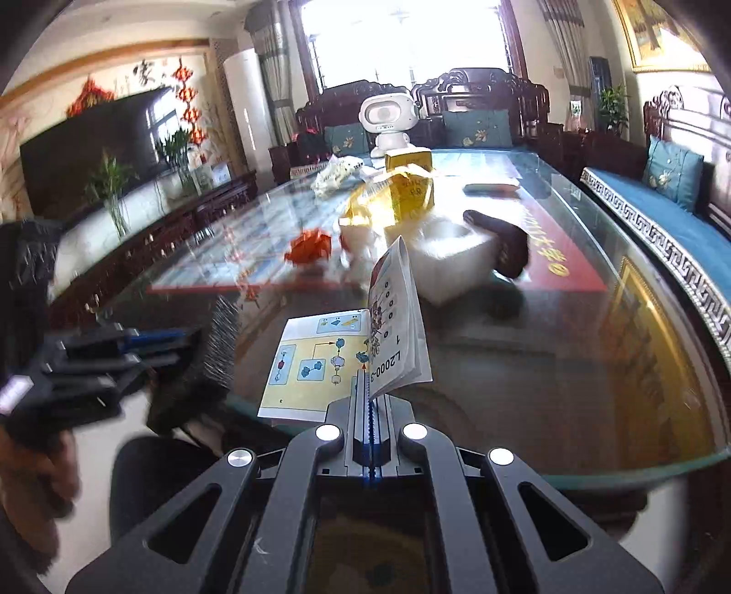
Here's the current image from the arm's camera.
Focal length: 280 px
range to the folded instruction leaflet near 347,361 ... 14 cm.
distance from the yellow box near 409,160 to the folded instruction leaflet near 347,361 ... 24 cm.
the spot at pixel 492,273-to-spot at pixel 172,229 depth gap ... 105 cm.
